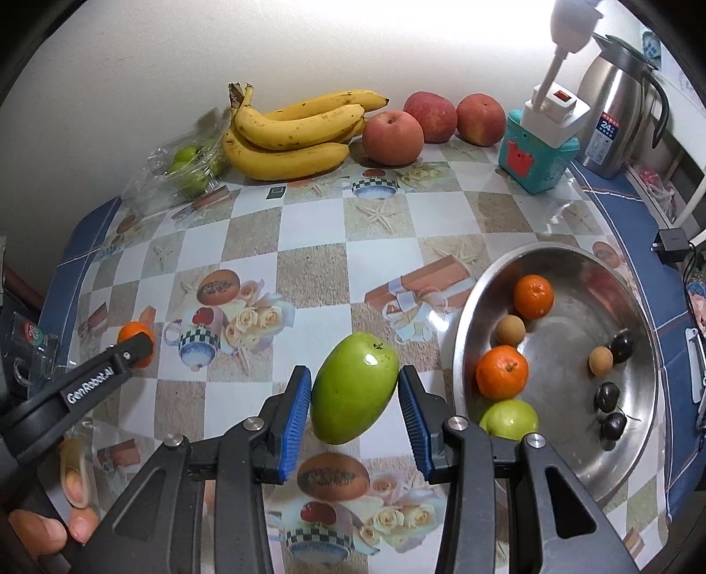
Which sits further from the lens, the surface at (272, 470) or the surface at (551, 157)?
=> surface at (551, 157)
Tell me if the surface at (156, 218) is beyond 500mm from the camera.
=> nope
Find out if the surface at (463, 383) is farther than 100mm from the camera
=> yep
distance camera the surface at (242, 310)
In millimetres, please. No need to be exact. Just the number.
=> 233
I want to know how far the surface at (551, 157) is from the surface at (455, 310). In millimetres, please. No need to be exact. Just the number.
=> 210
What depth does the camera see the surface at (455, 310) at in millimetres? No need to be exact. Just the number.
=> 211
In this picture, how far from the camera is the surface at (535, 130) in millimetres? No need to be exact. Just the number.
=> 182
